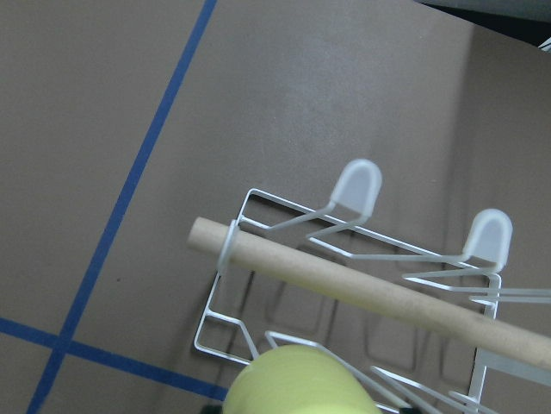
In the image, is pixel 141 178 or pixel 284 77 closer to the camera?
pixel 141 178

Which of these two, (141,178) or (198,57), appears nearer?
(141,178)

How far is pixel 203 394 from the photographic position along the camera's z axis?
30.2cm

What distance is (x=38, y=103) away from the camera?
333 mm

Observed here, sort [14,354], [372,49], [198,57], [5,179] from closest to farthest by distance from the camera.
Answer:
[14,354], [5,179], [198,57], [372,49]

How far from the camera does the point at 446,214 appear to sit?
14.08 inches

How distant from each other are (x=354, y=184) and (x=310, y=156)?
0.17 meters

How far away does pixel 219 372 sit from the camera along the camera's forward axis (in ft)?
1.00

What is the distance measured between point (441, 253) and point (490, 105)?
0.16m

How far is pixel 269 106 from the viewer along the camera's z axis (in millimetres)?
358

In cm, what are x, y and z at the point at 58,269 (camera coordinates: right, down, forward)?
(-16.9, 4.9, 30.8)

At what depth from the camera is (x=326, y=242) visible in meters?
0.34

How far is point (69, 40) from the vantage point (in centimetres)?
34.8

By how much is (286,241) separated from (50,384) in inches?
8.09

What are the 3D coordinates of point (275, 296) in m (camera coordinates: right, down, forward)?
(-0.001, 0.073, 0.323)

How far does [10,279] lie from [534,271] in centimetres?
43.7

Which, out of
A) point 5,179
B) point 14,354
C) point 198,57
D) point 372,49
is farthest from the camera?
point 372,49

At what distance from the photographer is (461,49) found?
0.40 m

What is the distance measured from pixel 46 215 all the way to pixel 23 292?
0.06 metres

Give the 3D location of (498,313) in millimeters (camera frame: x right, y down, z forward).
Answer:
(192, 93, 344)

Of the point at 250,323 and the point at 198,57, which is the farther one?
the point at 198,57

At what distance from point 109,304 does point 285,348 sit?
18.2 cm

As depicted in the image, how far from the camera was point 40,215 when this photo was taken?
315 mm
